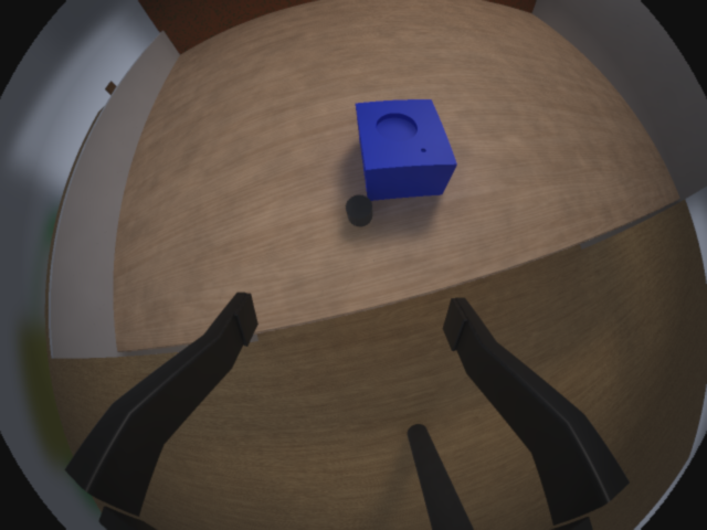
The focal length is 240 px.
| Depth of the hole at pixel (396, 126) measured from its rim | 0.009 m |
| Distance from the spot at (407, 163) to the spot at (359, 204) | 0.079 m |
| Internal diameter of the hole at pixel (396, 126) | 0.052 m |
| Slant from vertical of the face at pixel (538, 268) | 90 degrees |
